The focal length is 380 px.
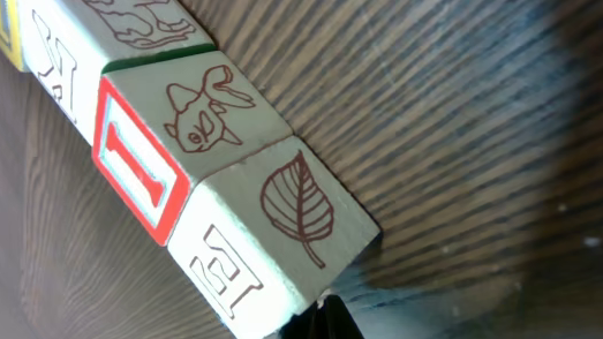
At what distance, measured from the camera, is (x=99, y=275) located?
0.792 ft

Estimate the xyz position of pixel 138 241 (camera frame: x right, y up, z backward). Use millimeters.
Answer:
(-77, -34, -180)

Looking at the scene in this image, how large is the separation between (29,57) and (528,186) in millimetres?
124

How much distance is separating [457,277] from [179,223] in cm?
6.3

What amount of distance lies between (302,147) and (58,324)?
0.449 metres

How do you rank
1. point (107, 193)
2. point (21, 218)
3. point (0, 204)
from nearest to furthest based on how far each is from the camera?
1. point (107, 193)
2. point (21, 218)
3. point (0, 204)

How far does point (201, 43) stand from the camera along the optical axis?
0.095m

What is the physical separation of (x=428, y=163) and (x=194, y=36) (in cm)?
6.5

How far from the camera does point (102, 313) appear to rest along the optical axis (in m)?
0.277

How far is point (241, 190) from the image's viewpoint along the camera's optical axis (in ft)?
0.253

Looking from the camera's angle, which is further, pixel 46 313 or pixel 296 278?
pixel 46 313

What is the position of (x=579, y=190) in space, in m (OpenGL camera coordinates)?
(0.046, -0.003, -0.059)

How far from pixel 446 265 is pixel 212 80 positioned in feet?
0.225

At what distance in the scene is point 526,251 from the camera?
68 mm

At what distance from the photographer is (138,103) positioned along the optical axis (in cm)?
8.0

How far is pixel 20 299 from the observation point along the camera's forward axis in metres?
0.513

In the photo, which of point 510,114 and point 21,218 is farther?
point 21,218

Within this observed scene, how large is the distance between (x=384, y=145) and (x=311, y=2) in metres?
0.033

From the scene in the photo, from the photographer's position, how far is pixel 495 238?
0.071 meters

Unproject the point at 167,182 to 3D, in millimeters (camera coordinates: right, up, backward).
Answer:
(-28, -3, -81)

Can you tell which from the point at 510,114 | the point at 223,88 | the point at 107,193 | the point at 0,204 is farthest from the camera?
the point at 0,204

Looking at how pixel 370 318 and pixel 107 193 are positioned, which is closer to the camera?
pixel 370 318

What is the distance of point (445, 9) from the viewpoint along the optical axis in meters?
0.062
